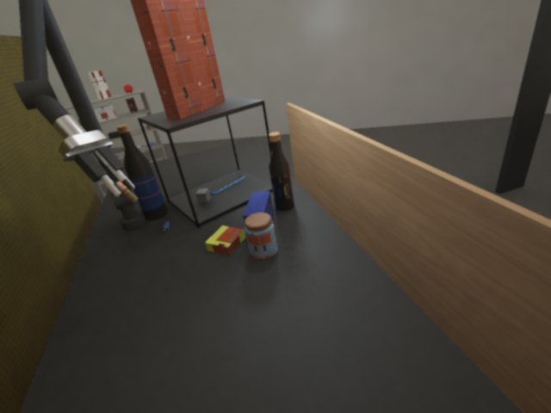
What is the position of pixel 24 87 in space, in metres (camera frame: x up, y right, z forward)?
(0.229, -0.482, 0.593)

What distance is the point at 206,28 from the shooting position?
34.27 inches

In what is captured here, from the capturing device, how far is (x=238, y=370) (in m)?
0.51

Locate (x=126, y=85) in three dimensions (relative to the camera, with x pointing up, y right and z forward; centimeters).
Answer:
(99.1, -122.4, 253.1)

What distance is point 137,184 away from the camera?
93.6 cm

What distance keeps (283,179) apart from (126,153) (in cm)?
46.9

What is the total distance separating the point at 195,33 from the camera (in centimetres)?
84.3

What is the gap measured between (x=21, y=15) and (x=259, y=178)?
29.95 inches

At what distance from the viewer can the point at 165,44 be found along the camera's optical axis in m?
0.77

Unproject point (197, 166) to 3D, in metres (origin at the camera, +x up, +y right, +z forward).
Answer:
(0.178, -0.347, 1.376)

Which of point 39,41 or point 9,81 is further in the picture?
point 9,81

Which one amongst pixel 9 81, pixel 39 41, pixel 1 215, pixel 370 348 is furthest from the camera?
pixel 9 81

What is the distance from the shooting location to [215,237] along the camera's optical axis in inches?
32.17

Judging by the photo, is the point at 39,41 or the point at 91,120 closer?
the point at 39,41

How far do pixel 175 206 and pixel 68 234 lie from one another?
0.41 m

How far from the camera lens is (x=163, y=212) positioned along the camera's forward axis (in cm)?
100.9

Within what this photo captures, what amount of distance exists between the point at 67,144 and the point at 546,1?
6.621 feet

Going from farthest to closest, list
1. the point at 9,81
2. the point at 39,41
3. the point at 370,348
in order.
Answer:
1. the point at 9,81
2. the point at 39,41
3. the point at 370,348

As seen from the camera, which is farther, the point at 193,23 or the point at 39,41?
the point at 193,23

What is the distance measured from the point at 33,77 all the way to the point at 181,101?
1.056ft

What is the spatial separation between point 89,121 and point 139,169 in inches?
7.09

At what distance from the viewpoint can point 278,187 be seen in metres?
0.90

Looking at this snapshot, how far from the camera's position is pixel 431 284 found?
2.777 ft
